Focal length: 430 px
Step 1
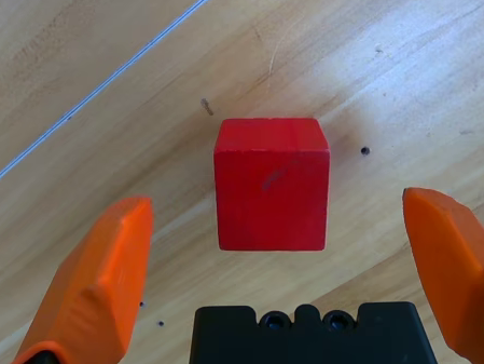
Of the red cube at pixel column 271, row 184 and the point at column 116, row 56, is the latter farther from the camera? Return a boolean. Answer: true
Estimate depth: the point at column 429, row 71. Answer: ~0.170 m
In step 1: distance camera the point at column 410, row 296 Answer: ~0.214 m
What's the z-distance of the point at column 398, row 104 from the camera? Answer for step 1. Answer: ~0.176 m
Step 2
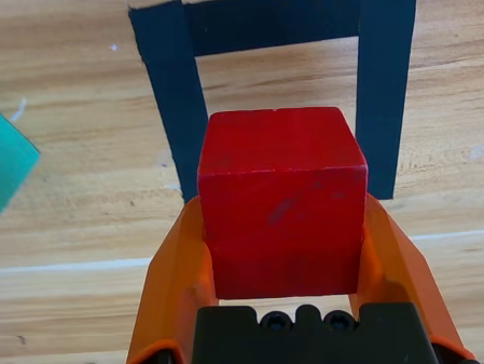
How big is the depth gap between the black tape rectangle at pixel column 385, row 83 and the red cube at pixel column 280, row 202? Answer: ~0.065 m
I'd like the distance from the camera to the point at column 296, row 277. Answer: ~0.116 m
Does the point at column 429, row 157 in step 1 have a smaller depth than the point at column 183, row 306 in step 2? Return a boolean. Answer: false
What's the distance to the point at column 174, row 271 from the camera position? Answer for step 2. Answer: ~0.102 m
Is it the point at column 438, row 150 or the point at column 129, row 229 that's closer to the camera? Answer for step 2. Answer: the point at column 438, row 150
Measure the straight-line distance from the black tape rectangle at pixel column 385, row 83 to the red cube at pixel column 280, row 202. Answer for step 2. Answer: ~0.092 m
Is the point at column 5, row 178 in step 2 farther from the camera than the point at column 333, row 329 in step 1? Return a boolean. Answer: true
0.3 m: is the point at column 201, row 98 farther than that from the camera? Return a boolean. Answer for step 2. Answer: false
